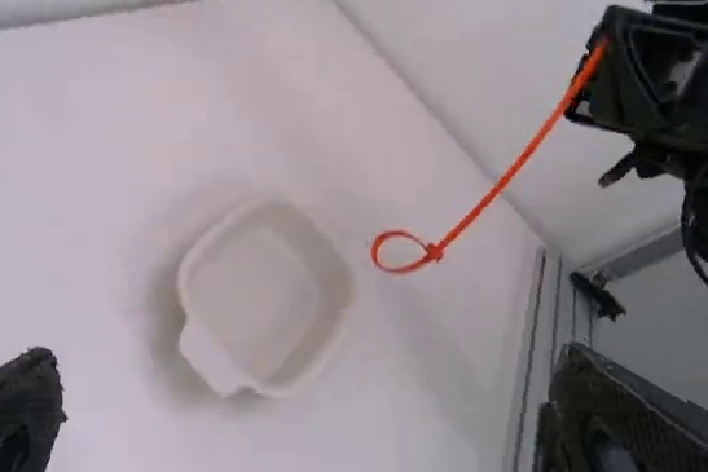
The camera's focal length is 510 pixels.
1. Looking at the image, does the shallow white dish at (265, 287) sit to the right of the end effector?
nope
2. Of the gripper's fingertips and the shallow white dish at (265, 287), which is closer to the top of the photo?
the shallow white dish at (265, 287)
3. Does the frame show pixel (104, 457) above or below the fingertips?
below
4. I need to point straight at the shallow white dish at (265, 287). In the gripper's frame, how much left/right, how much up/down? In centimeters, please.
3.8 centimeters to the left and 22.3 centimeters down
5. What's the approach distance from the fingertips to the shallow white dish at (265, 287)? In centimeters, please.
32.1 centimeters
